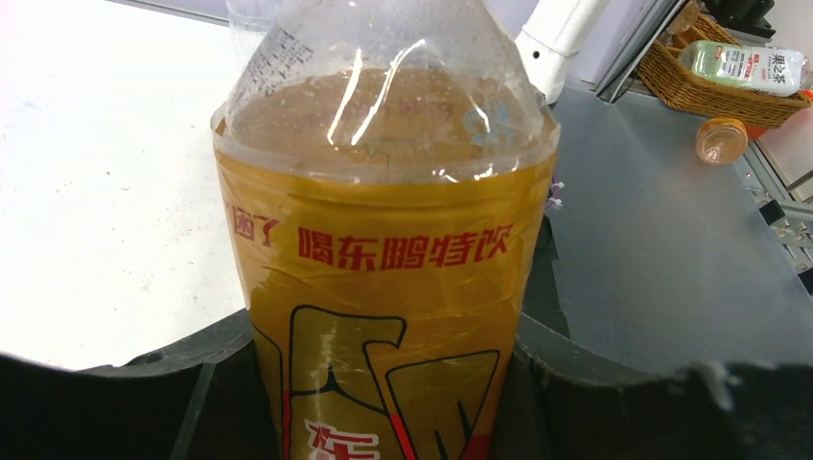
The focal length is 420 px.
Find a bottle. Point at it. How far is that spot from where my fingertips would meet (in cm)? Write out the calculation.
Where the fingertips would meet: at (389, 282), depth ≈ 14.9 cm
Bottle: at (769, 71), depth ≈ 69.8 cm
Forward = object depth − fingertip depth = 69.8 − 14.9 = 54.9 cm
Right of the fingertips ≈ 62.7 cm
Down from the fingertips ≈ -29.6 cm
Total distance = √(forward² + right² + down²) = √(54.9² + 62.7² + (-29.6)²) = 88.4 cm
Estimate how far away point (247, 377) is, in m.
0.086
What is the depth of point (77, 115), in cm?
46.8
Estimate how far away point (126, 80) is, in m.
0.514
